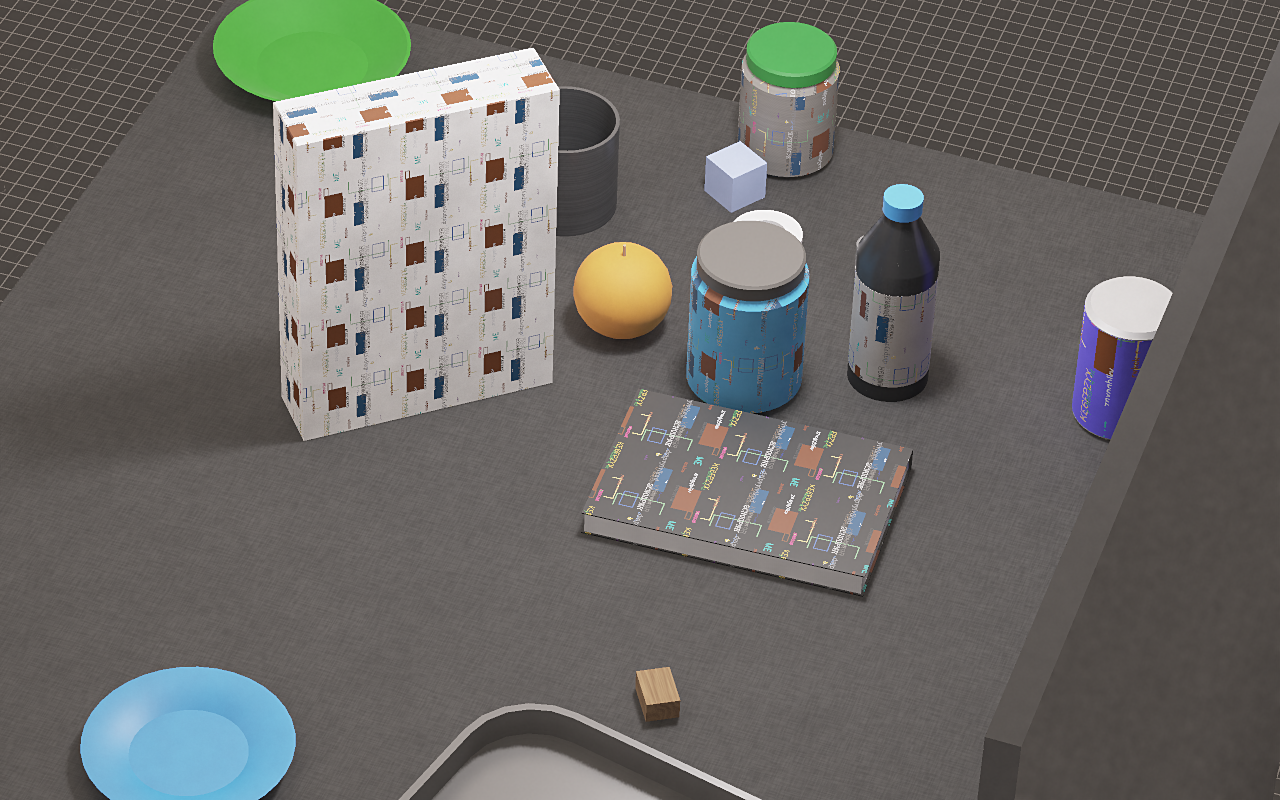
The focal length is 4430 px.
The distance between the lens and the book near <748, 492> is 3.30 metres.
The estimated depth of the spot at pixel <909, 204> from the camera is 3.31 metres.
The camera sees the jar near <789, 98> at a depth of 3.56 metres.
The camera sees the spot at pixel <1033, 554> at a depth of 3.29 metres.
The camera is separated from the can near <1114, 348> by 3.33 metres.
Depth comparison of the plate near <309, 46> and the spot at pixel <474, 789>: the farther is the plate near <309, 46>.
